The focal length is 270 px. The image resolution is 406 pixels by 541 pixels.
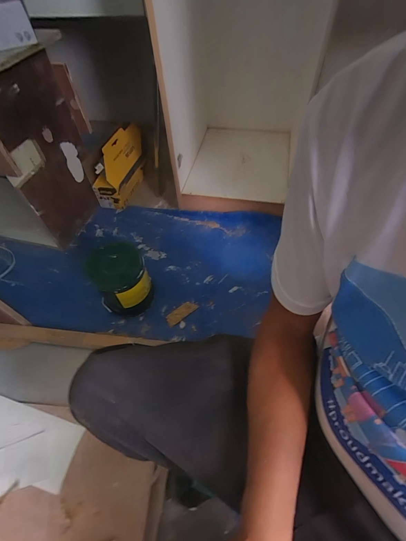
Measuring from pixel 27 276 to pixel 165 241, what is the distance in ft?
1.89

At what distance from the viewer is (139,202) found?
4.892ft

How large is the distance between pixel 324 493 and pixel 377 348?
0.757 ft

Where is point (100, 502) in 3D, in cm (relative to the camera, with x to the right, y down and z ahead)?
(-23.0, 52.0, 60.4)

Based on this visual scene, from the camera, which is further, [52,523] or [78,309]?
[78,309]

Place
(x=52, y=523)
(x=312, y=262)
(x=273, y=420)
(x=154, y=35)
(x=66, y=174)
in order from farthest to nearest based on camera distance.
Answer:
1. (x=66, y=174)
2. (x=154, y=35)
3. (x=52, y=523)
4. (x=273, y=420)
5. (x=312, y=262)

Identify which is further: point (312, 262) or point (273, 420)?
point (273, 420)

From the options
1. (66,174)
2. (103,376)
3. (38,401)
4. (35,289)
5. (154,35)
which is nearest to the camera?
(103,376)

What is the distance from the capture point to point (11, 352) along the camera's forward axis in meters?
0.86

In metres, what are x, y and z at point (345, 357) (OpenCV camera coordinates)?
(0.150, 0.092, 0.285)

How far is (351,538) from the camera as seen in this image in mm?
301

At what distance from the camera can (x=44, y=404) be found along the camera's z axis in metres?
0.72

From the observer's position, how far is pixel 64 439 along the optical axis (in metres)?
0.66

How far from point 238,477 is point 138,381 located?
0.18 meters

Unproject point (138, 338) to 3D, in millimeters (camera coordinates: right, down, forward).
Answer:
(-212, 224, 890)

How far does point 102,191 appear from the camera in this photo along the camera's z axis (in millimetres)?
1360

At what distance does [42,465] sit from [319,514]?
0.63m

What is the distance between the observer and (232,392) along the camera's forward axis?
0.38 m

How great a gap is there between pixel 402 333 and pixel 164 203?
134.3 cm

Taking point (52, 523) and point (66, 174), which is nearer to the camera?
point (52, 523)

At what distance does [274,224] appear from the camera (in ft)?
3.82

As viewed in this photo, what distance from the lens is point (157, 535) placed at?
58.8 cm

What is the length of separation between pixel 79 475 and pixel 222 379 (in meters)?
0.51
